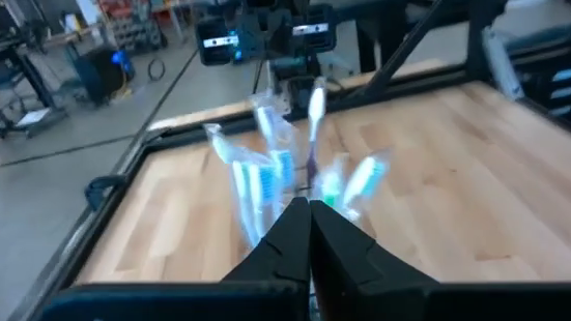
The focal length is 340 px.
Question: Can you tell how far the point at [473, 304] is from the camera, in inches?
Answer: 1.4 in

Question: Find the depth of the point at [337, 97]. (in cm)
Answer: 71.8 cm

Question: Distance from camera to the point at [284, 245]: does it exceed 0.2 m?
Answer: no

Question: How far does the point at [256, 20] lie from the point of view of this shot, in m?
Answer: 0.440 m

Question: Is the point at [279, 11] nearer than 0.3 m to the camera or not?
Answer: no

